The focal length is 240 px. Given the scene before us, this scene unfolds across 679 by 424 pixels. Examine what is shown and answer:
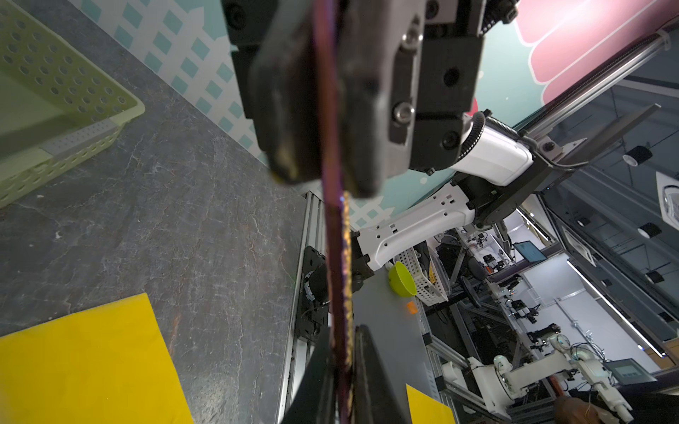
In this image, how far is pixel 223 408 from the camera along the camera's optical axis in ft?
0.887

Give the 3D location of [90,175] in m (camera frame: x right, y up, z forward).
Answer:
(-0.322, 0.035, 0.301)

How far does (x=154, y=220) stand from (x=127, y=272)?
7.9 cm

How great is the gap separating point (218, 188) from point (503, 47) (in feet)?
2.227

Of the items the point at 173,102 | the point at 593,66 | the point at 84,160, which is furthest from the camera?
the point at 593,66

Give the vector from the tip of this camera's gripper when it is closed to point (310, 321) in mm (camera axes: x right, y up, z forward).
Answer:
(-60, -145, 332)

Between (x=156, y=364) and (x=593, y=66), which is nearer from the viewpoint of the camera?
(x=156, y=364)

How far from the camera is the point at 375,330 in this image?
571mm

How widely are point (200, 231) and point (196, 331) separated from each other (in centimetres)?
14.1

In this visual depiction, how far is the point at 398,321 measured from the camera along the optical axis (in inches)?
26.77

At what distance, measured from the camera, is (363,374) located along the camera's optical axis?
6.8cm

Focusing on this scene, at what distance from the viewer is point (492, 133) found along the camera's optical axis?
0.989 feet

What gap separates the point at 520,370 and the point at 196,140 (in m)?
1.120

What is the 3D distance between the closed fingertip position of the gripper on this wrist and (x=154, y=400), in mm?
264

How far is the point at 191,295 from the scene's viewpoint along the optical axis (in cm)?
31.1

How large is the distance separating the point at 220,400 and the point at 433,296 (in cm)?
78.4

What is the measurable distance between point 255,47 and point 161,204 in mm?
355

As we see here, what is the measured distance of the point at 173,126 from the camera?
17.82 inches

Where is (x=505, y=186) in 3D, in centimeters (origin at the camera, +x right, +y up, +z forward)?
(24.2, 2.5, 35.6)

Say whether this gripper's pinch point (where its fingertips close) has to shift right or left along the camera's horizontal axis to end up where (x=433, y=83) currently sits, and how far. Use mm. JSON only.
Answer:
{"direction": "right", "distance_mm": 37}

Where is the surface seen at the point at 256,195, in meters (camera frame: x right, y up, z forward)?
(-0.194, 0.018, 0.527)

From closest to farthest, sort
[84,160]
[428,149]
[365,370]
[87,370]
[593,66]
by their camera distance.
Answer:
[365,370], [428,149], [87,370], [84,160], [593,66]

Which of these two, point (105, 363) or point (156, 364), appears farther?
point (156, 364)

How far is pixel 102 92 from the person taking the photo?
30.7 cm

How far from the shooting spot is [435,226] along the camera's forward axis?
402mm

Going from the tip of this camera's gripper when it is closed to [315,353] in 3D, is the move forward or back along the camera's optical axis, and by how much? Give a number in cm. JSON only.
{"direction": "back", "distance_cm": 1.8}
